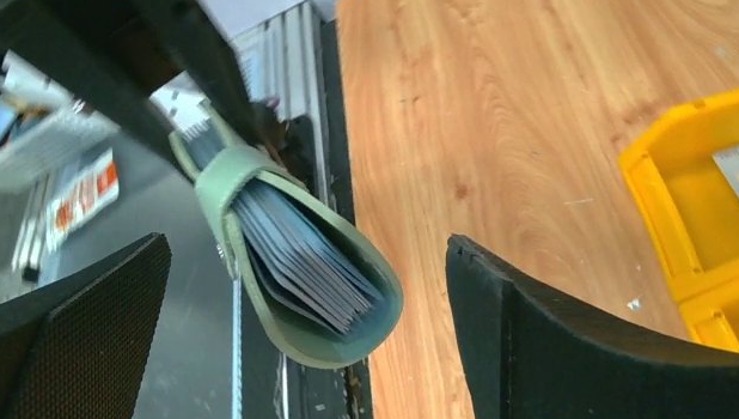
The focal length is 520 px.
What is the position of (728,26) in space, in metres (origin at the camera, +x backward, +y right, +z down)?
(-0.457, 0.309, -0.158)

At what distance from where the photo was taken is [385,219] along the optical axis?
20.89 inches

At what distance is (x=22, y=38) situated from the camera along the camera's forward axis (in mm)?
161

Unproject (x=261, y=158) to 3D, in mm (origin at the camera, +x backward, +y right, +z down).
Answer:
(-181, -39, -18)

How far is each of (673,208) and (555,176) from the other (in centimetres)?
10.8

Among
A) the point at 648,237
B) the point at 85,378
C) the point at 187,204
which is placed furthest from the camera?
the point at 187,204

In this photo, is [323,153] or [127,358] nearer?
[127,358]

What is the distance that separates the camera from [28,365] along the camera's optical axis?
7.7 centimetres

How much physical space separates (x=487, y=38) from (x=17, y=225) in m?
0.82

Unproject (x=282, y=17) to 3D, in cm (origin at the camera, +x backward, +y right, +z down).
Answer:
(-73.8, -12.9, -28.4)

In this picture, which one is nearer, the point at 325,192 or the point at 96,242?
the point at 325,192

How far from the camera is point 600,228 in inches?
17.29

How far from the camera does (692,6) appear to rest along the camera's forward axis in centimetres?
47.7

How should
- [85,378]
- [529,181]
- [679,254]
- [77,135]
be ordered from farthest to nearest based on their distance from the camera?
1. [77,135]
2. [529,181]
3. [679,254]
4. [85,378]

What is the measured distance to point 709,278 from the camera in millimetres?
345

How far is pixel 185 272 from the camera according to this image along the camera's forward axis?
0.62 m

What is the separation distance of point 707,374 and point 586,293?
1.320 ft

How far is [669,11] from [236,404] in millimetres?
560

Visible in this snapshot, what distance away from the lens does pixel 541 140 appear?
0.49 metres

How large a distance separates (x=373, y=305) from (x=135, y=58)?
0.483 ft

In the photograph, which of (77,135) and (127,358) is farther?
(77,135)

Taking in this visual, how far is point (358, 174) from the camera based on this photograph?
56.8cm

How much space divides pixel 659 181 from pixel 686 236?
1.74 inches
